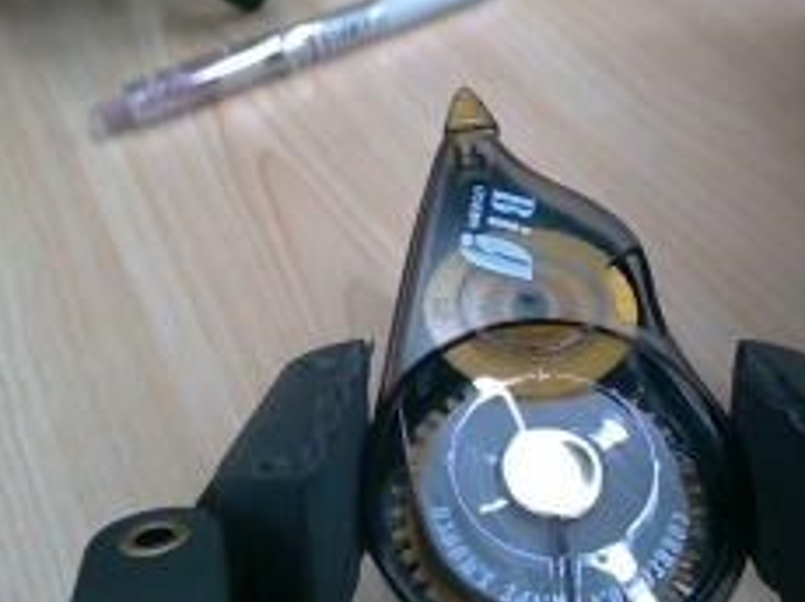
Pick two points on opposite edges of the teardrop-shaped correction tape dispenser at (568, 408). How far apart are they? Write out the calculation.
True size ≈ 4.4 cm
Edge pixels: (386, 368), (732, 444)
Size in the image = √((732 − 386)² + (444 − 368)²) = 354 px
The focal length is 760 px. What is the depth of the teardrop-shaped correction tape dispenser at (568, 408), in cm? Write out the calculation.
Depth = focal length × true size ÷ size in the image = 760 × 4.4 ÷ 354 = 9.4 cm
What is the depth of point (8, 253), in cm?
19.5
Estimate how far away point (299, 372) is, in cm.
9.2
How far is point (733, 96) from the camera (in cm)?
23.4
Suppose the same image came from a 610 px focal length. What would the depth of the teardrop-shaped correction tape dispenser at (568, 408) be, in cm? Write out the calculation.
Depth = focal length × true size ÷ size in the image = 610 × 4.4 ÷ 354 = 7.6 cm
